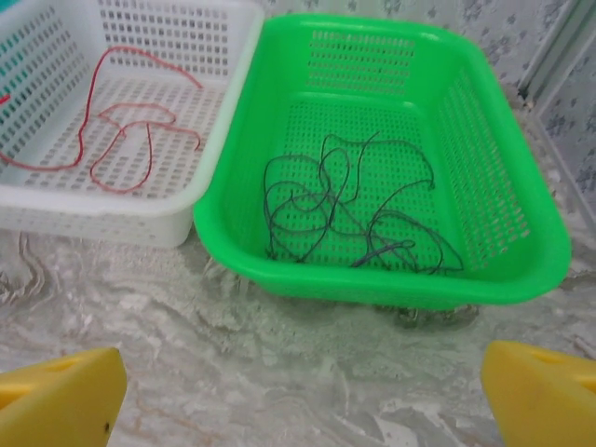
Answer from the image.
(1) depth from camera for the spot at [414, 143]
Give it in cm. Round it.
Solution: Estimated at 45 cm.
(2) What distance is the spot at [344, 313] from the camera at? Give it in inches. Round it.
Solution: 12 in.
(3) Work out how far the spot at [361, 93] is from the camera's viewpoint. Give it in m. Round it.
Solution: That's 0.49 m.
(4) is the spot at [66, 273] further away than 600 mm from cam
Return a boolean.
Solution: False
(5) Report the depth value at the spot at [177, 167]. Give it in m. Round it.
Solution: Somewhere near 0.40 m.
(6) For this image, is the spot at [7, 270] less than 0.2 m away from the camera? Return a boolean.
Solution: False
